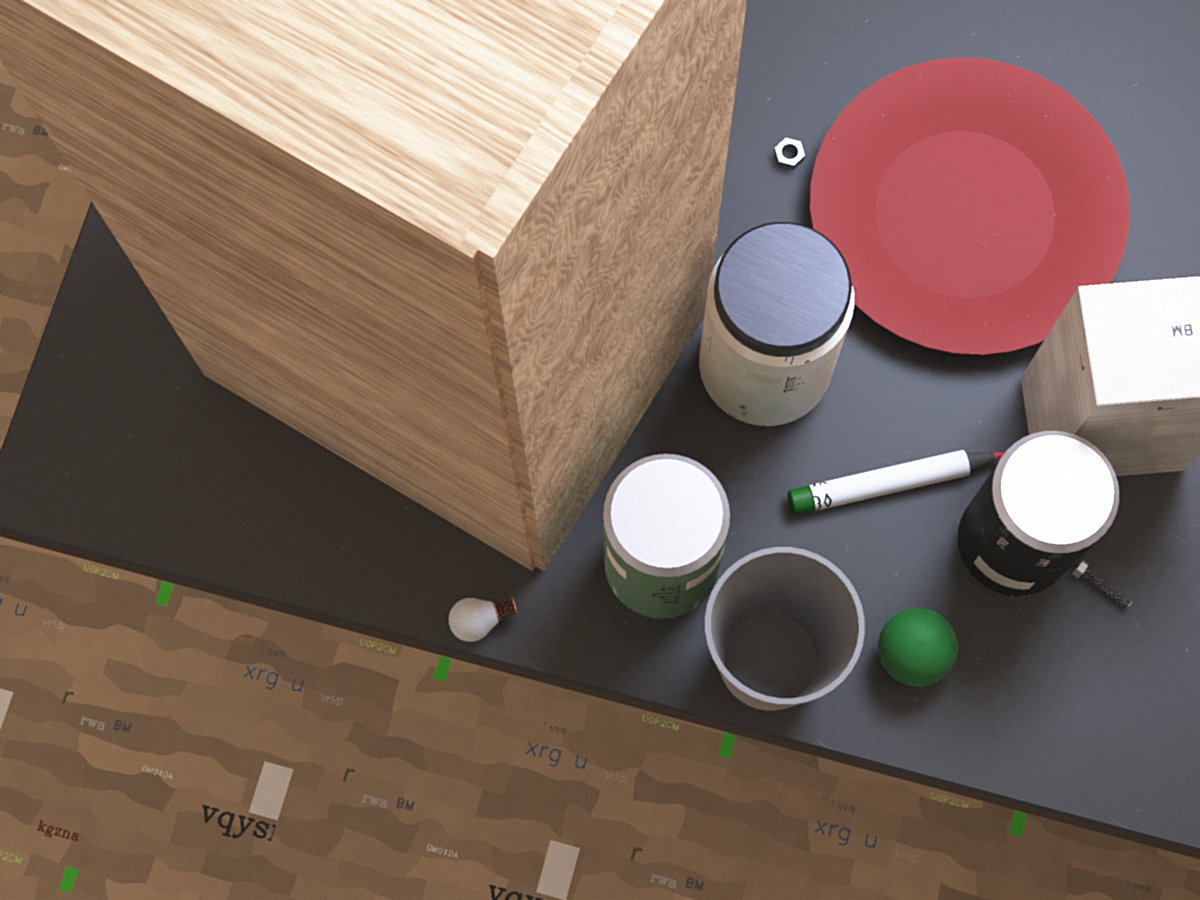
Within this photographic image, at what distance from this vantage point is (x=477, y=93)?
2.290ft

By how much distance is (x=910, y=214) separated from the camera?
3.993 ft

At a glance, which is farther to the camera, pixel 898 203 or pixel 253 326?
pixel 898 203

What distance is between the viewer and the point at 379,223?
0.707 metres

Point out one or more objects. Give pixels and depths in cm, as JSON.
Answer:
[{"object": "cup", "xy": [783, 627], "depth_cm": 115.0}, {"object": "marker", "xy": [887, 480], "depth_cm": 116.1}]

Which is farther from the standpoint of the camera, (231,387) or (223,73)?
(231,387)

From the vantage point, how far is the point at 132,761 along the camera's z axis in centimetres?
179.7

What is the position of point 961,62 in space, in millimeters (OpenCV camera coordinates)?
(220, -236, 1226)

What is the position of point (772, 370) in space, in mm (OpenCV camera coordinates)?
(92, -43, 1079)

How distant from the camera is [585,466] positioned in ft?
3.594

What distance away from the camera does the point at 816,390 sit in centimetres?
114.4

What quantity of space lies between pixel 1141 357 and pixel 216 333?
0.480 m

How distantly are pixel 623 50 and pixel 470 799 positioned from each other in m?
1.180

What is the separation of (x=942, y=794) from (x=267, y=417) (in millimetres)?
841

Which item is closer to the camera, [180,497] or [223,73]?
[223,73]

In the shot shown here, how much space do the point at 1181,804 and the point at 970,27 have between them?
48.9 centimetres

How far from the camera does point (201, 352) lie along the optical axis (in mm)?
1135

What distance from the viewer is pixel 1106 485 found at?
1049 mm
